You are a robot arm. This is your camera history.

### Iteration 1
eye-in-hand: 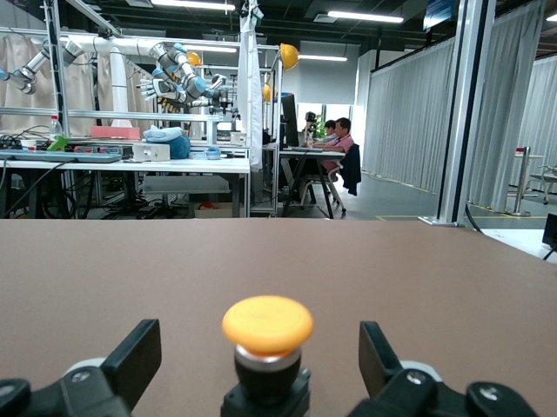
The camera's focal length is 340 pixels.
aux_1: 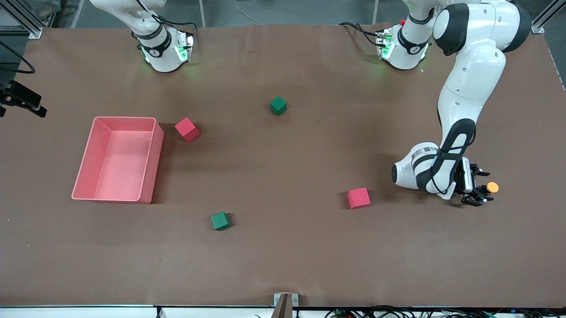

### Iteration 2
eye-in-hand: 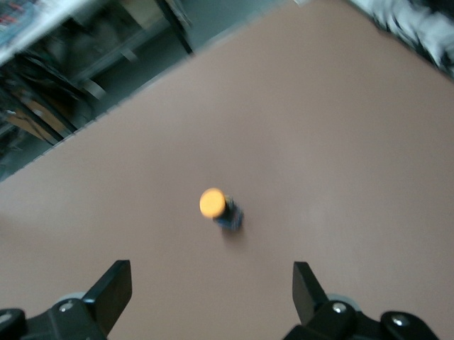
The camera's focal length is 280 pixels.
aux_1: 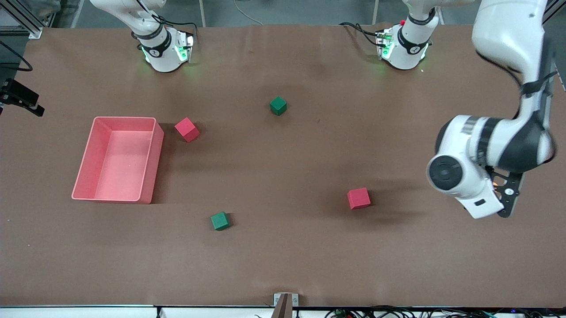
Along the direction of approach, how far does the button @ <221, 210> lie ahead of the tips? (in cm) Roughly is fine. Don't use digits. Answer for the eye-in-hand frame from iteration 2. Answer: twenty-one centimetres
